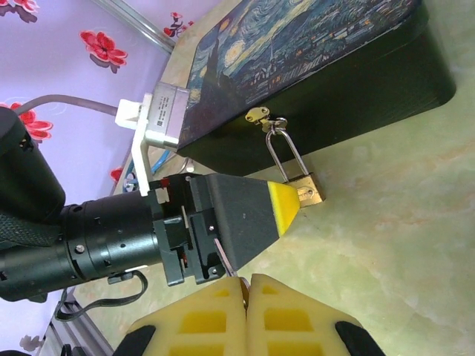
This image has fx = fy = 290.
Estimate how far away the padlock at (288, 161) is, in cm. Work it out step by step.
Physical size ≈ 7.2 cm
Edges: (269, 130), (315, 203)
Apparent size = √((315 - 269)² + (203 - 130)²) = 86 px
Distance = focal length · physical size / apparent size = 290 · 7.2 / 86 = 24.3 cm
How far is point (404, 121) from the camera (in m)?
0.22
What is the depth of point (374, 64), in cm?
18.0
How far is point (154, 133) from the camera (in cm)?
19.4
